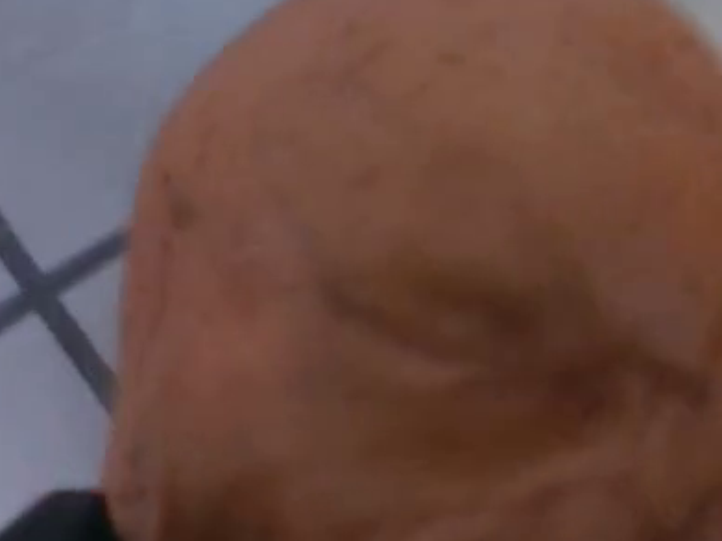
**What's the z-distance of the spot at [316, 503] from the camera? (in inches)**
approx. 4.5 in

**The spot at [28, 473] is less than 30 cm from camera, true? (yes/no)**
yes

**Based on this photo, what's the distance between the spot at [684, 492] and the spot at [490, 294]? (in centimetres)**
approx. 1.9 cm

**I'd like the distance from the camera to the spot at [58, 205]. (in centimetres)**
approx. 16.9 cm

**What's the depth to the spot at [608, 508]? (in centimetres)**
approx. 11.1 cm

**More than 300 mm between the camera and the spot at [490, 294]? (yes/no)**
no

